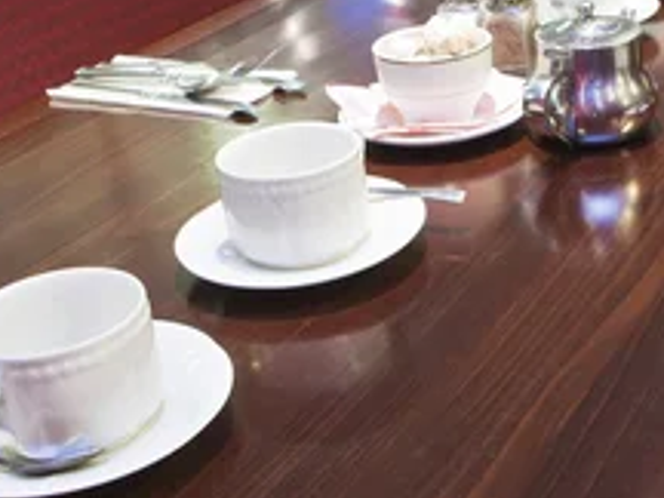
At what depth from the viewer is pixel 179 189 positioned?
1041 mm

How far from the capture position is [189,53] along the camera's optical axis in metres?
1.38

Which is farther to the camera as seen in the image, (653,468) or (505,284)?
(505,284)

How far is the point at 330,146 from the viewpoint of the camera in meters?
0.88

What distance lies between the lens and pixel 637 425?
66cm

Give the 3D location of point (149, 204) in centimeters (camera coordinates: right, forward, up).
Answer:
(-14, 102, 3)

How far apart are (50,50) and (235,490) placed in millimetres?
1439

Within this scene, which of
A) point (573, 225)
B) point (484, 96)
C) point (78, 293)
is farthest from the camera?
point (484, 96)

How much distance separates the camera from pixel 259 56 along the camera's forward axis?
1.34 meters

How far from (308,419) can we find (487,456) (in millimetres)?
107

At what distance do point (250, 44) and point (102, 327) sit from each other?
2.33 ft

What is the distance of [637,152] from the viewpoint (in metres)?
1.00

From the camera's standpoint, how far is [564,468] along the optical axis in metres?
0.64

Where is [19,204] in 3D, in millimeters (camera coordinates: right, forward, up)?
(-238, 1056, 35)

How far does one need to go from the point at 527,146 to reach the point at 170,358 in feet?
1.28

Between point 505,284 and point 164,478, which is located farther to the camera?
point 505,284

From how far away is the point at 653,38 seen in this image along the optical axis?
1266 mm

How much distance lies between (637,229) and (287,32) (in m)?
0.64

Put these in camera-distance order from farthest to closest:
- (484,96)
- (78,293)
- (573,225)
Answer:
(484,96), (573,225), (78,293)

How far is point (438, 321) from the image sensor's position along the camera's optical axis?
0.79 m

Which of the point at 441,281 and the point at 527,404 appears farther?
the point at 441,281

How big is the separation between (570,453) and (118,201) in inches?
19.5

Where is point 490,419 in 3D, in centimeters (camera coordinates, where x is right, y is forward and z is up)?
(8, 69, -9)
